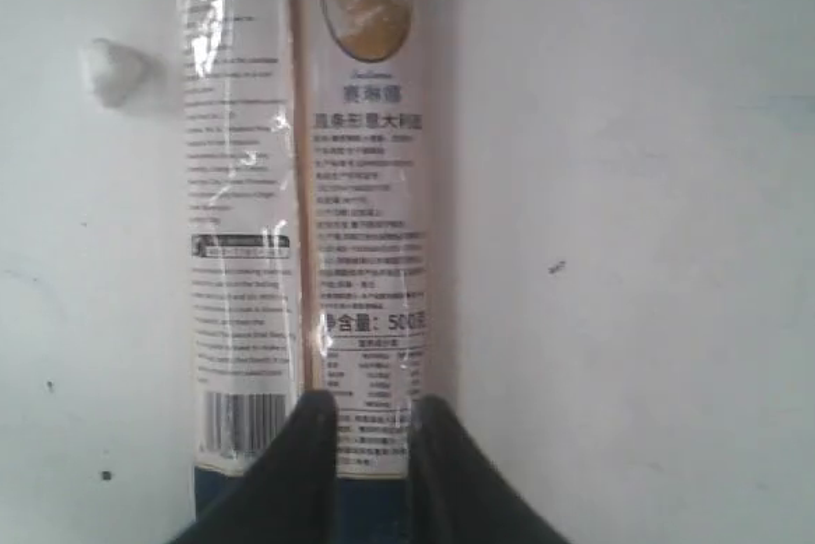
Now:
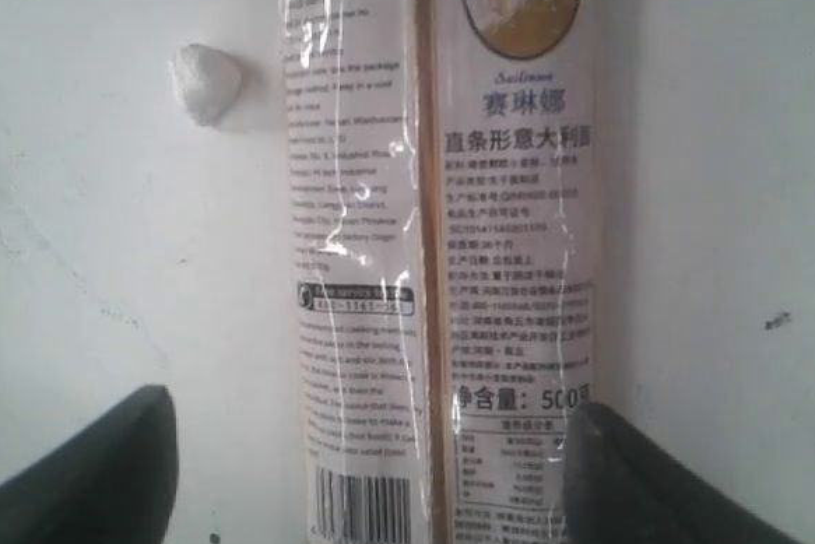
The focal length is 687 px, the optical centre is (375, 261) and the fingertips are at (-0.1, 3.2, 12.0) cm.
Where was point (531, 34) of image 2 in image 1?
[376, 44]
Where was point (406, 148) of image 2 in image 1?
[284, 124]
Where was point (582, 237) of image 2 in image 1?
[417, 197]
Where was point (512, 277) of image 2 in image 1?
[366, 226]
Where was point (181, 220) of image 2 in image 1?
[82, 188]
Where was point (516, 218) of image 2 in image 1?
[368, 180]
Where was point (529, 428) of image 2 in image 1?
[379, 345]
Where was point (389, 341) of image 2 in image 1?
[269, 280]
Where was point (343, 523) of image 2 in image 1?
[228, 437]
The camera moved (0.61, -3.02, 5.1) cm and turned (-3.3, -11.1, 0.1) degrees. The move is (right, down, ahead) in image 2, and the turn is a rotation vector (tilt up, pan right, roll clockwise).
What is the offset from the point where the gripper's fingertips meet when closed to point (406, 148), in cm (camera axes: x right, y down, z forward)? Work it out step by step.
Match in image 1: (284, 124)
Lens distortion: small
Without the rotation = (284, 124) rotated by (3.3, 11.1, -0.1) degrees = (417, 83)
Disparity in y = 83 - 148 = -65 px
Pixels from centre = 83 - 261 = -178 px
Depth = (focal length · move down - pixels from centre · move ahead) / disparity = (687 · (-3.02) - (-178) · 5.1) / (-65) = (-2074.74 - (-907.8)) / (-65) = -1166.94 / (-65) = 18.0 cm
Right of the camera = (x - centre x) · depth / focal length = (406 - 375) · 18.0 / 687 = 0.8 cm
Down from the camera = (y - centre y) · depth / focal length = (148 - 261) · 18.0 / 687 = -3.0 cm
Offset = (right, down, depth) - fingertips = (0.8, -3.0, 18.0) - (-0.1, 3.2, 12.0) = (0.9, -6.2, 6.0) cm
Is that point where the fingertips would close? no
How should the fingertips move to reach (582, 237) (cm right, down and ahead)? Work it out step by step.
Match in image 1: (417, 197)
Lens distortion: small
Without the rotation = (417, 197) rotated by (3.3, 11.1, -0.1) degrees = (555, 154)
Disparity in y = 154 - 237 = -83 px
Pixels from centre = 154 - 261 = -107 px
Depth = (focal length · move down - pixels from centre · move ahead) / disparity = (687 · (-3.02) - (-107) · 5.1) / (-83) = (-2074.74 - (-545.7)) / (-83) = -1529.04 / (-83) = 18.4 cm
Right of the camera = (x - centre x) · depth / focal length = (582 - 375) · 18.4 / 687 = 5.5 cm
Down from the camera = (y - centre y) · depth / focal length = (237 - 261) · 18.4 / 687 = -0.6 cm
Offset = (right, down, depth) - fingertips = (5.5, -0.6, 18.4) - (-0.1, 3.2, 12.0) = (5.6, -3.8, 6.4) cm
Is that point where the fingertips would close? no
